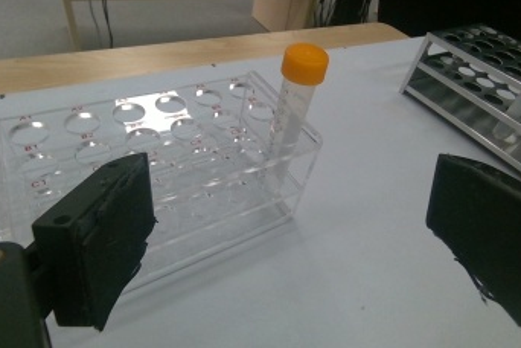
Query: Could you tell me the width of the orange cap seen at (303, 67)?
Result: I'd say 2.0 cm.
Query: Along the viewing direction, how far away is the orange cap seen at (303, 67)?
Result: 14.8 cm, roughly.
